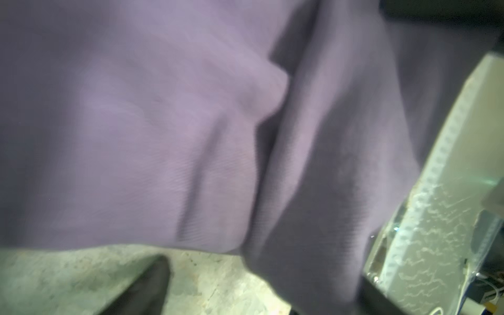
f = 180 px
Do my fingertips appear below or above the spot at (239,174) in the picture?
Below.
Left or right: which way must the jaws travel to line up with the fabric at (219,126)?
Left.
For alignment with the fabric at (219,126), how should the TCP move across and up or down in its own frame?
1.3 centimetres to the left and 6.5 centimetres up.
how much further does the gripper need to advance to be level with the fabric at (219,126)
1.2 centimetres.
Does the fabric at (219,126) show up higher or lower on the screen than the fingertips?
Higher.
